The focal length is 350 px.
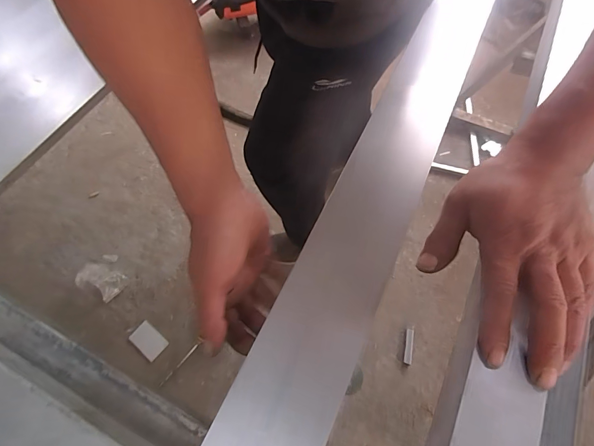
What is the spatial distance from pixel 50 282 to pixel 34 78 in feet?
3.149

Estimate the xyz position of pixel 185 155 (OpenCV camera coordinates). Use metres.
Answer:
(-0.092, -0.056, 0.292)

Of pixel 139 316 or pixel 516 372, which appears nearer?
pixel 516 372

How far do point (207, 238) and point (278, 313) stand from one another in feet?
0.283

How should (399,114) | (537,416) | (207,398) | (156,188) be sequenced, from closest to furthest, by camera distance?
1. (537,416)
2. (399,114)
3. (207,398)
4. (156,188)

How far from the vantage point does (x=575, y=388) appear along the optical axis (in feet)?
0.859

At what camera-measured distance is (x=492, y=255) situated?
0.837ft

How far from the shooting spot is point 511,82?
1.489 meters

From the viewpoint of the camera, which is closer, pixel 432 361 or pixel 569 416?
pixel 569 416

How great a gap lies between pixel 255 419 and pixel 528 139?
0.970 ft

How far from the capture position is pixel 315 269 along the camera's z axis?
1.017 ft

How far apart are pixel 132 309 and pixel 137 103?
0.995 meters

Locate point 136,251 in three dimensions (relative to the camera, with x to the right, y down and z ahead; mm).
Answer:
(-562, 102, 1229)

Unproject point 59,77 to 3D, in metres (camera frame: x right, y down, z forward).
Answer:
(-0.292, -0.179, 0.431)

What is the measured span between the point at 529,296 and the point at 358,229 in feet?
0.456

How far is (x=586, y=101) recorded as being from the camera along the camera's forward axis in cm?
25.8

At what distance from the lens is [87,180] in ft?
4.356

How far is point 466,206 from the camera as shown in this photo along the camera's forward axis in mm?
274

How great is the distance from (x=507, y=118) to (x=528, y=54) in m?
0.366

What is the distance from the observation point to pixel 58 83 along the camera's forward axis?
0.429m

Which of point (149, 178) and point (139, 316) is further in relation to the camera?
point (149, 178)

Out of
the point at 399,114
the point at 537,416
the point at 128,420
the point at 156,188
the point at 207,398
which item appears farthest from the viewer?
the point at 156,188

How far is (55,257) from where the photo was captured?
1.227 metres
